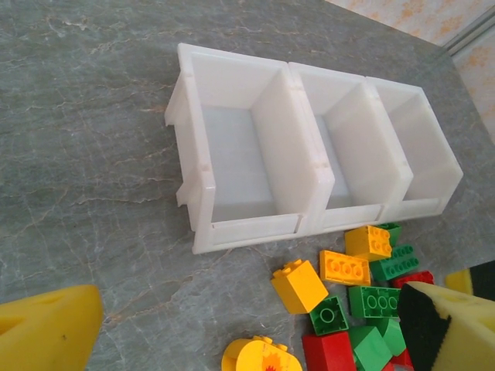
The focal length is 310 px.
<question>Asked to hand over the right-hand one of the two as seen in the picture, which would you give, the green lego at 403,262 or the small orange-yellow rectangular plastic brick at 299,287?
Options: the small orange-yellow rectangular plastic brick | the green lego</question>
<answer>the green lego</answer>
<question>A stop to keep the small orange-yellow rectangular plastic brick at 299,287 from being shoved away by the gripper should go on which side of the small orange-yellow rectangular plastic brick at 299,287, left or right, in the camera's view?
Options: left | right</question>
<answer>right</answer>
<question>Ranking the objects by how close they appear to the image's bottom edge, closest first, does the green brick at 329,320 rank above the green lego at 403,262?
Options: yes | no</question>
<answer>yes</answer>
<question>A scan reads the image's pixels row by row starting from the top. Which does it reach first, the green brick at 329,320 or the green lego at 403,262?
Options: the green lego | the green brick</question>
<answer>the green lego</answer>
